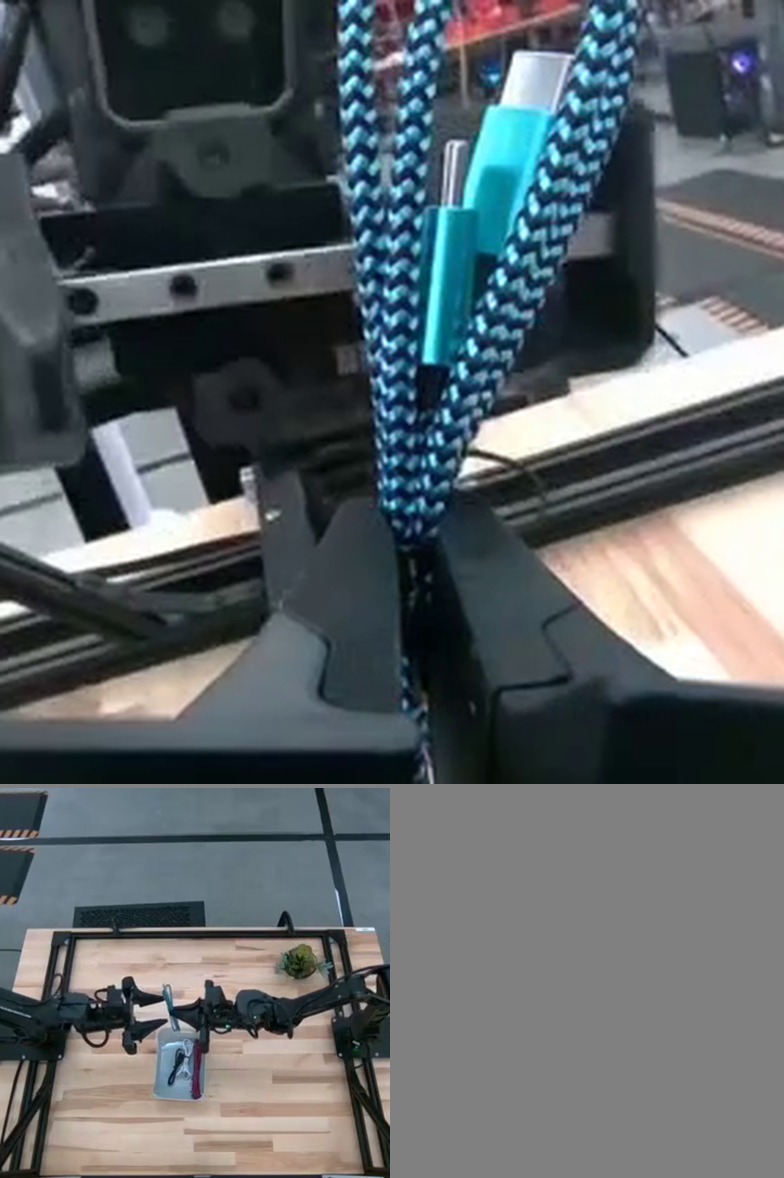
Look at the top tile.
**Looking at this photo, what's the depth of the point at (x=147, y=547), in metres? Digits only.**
0.646

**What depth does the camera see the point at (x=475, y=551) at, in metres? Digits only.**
0.088

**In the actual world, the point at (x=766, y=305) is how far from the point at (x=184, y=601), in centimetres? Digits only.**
278.0

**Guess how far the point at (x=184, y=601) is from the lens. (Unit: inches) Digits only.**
20.9

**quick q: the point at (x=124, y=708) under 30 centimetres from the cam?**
No.

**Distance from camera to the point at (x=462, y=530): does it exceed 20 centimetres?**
No.

